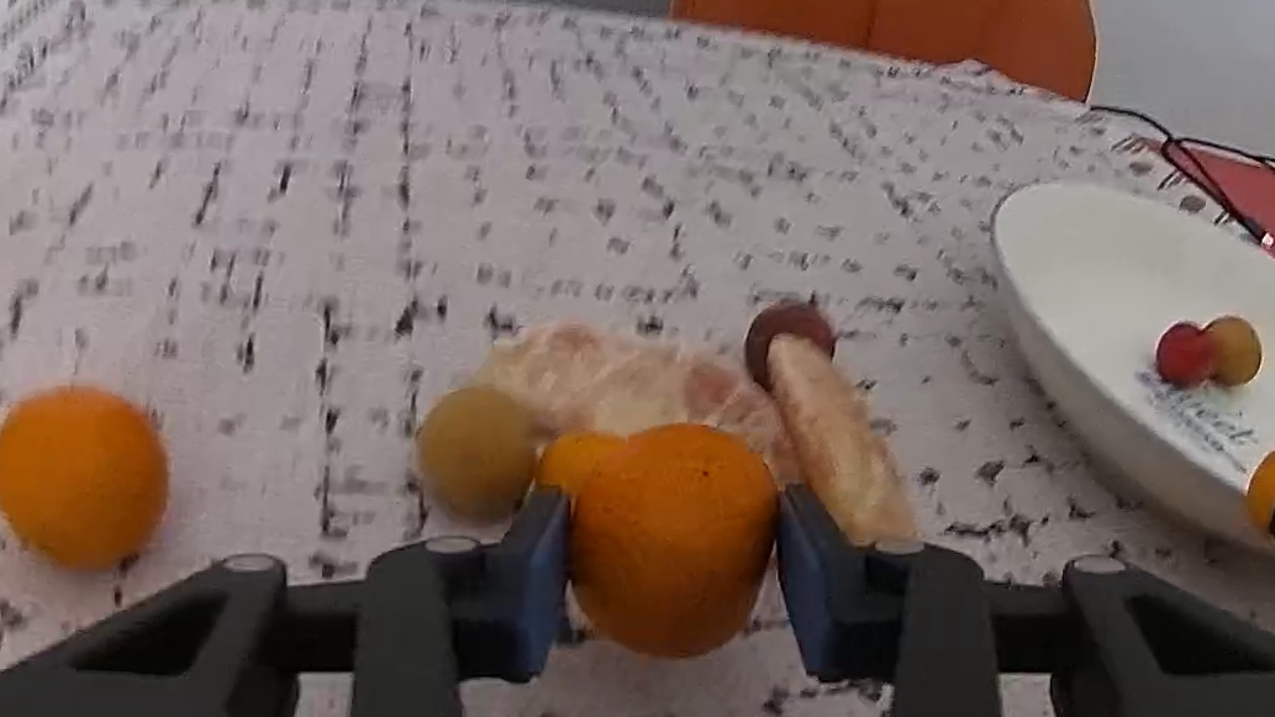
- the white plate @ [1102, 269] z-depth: 34 cm
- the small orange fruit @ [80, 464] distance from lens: 14 cm
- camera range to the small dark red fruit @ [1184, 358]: 30 cm
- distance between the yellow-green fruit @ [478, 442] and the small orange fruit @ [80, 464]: 8 cm
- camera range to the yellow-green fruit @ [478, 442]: 19 cm
